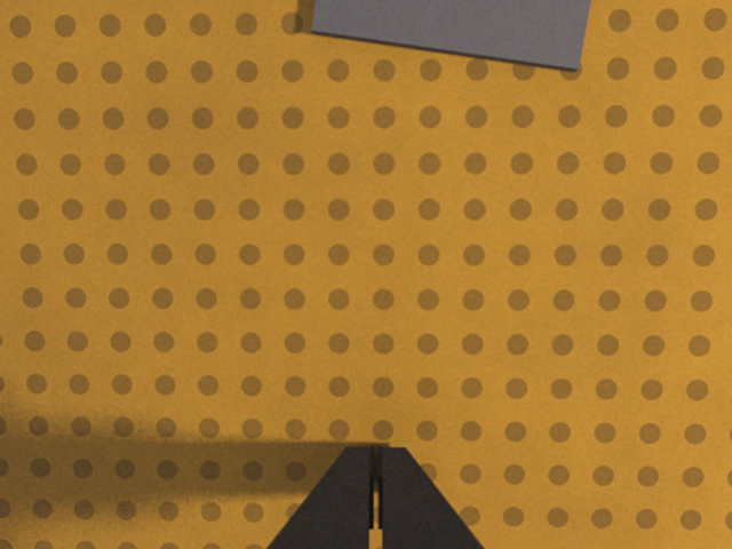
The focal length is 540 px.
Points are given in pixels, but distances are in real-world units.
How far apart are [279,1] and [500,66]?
5.5 centimetres

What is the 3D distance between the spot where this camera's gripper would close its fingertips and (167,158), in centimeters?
9.2

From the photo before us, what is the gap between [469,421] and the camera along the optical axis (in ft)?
0.442

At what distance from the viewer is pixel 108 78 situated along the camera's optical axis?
0.131 m

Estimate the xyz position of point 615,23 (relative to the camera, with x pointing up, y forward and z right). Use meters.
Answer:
(0.059, 0.127, 0.059)

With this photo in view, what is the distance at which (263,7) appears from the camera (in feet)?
0.422

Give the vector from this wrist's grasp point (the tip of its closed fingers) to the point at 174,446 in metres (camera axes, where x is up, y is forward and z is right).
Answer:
(0.005, 0.002, -0.051)

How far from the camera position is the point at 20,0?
5.13 inches

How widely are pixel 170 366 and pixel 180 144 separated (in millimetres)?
55

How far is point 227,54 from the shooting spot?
130mm

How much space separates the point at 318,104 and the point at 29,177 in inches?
2.90

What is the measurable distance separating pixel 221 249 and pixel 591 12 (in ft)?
0.343

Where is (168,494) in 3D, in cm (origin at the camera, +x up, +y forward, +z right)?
(-5.6, 13.9, -5.1)

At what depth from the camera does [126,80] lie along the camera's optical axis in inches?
5.16

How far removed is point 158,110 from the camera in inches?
5.17

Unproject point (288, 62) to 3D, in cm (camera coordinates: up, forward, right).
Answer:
(5.1, 13.0, -1.8)

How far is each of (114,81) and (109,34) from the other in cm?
1.1

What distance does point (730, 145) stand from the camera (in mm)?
128

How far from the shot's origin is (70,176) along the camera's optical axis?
0.437 feet
